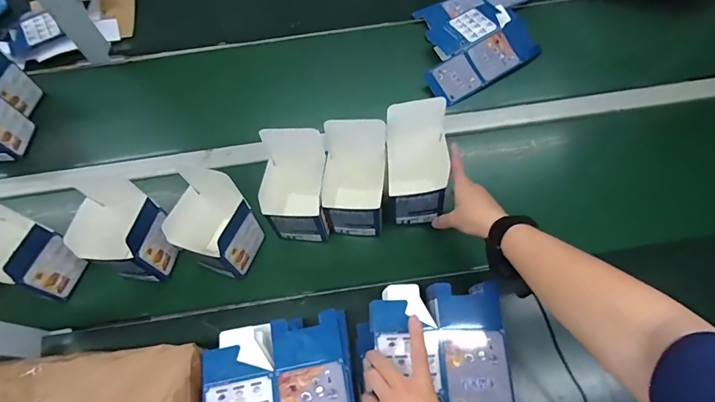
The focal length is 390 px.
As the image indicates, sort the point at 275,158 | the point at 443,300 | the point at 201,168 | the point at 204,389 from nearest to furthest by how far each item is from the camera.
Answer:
the point at 204,389 < the point at 443,300 < the point at 275,158 < the point at 201,168

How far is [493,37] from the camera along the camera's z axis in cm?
73.3

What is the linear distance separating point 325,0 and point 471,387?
0.835 m

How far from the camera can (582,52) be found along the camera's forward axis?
36.82 inches

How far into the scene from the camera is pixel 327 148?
563 millimetres

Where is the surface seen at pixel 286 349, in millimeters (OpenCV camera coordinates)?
(-84, 174, 462)

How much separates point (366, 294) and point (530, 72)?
0.736m

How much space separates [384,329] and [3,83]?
78.6cm

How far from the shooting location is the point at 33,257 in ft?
1.722

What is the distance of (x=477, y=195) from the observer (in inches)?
20.02

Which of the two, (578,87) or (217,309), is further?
(578,87)

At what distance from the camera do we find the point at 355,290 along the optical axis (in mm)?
575

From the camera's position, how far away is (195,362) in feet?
1.467

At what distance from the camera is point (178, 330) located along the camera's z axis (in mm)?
561

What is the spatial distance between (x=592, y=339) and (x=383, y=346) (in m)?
0.229

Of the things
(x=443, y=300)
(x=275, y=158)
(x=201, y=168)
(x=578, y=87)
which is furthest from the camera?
(x=578, y=87)

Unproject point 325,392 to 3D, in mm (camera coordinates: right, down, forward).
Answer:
(-36, 214, 439)

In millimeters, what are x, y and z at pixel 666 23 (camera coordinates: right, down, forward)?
(674, -387, 858)

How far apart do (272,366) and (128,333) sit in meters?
0.244

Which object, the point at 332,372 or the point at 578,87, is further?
the point at 578,87

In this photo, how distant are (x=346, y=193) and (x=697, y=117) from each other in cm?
66.2

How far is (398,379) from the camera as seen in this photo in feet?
1.359
